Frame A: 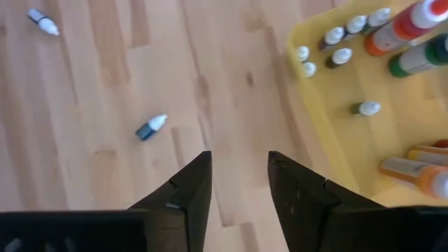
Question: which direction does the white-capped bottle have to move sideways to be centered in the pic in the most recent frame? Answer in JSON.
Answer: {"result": "left"}

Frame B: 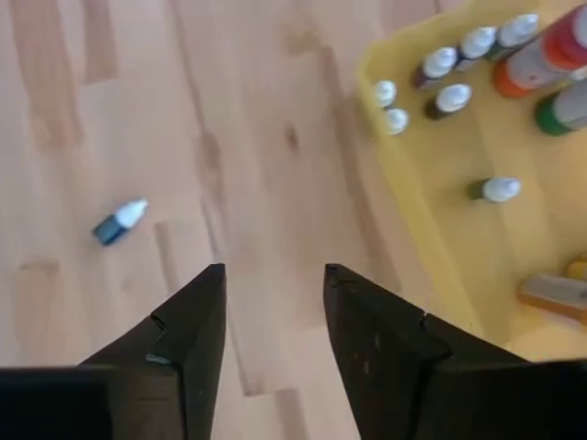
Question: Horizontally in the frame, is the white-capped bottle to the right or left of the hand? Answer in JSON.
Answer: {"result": "right"}

